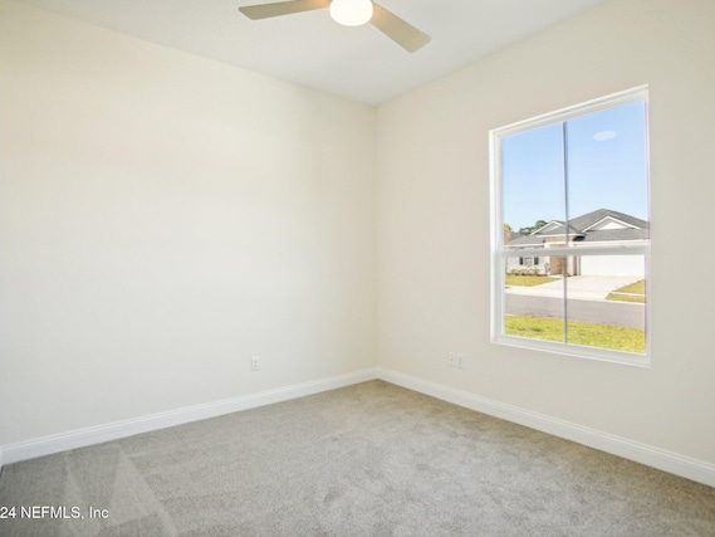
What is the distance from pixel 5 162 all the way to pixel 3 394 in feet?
4.70

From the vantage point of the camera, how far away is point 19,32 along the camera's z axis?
8.59 feet

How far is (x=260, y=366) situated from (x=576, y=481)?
8.27 ft

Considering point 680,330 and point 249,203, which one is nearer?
point 680,330

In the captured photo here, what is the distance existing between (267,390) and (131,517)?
5.43ft

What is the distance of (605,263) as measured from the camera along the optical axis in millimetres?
2655

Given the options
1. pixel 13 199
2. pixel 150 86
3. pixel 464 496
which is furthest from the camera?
pixel 150 86

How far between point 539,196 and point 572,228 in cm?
36

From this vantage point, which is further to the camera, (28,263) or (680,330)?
(28,263)

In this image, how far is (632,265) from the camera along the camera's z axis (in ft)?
8.26

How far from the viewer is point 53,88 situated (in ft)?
8.92

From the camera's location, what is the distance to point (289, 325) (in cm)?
377

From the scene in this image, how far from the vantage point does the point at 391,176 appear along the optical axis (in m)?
4.22

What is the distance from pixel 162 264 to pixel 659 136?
11.4 ft

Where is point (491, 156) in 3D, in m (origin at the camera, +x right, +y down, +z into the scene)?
(1.12, -0.93, 3.28)

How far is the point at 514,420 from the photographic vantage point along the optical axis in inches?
120

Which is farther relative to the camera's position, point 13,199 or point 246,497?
point 13,199

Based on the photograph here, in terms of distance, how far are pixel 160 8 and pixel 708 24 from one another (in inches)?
129

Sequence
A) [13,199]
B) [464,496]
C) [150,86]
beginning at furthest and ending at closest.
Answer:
[150,86] > [13,199] > [464,496]

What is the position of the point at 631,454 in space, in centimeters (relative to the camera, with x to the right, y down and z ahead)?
(170, 115, 241)

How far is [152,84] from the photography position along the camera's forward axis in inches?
121

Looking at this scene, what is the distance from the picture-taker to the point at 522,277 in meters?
3.15

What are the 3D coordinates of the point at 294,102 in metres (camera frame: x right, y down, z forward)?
(-0.59, -1.57, 3.80)
